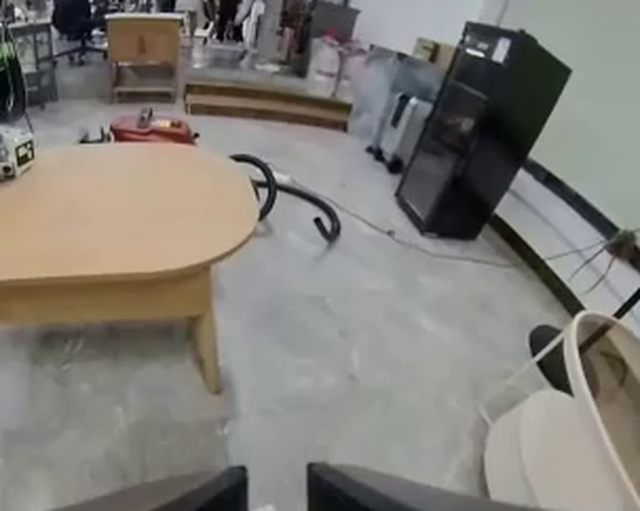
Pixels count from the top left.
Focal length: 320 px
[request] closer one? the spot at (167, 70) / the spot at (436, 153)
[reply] spot at (436, 153)
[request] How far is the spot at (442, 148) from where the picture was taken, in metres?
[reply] 1.59
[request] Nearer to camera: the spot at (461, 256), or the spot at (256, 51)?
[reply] spot at (461, 256)
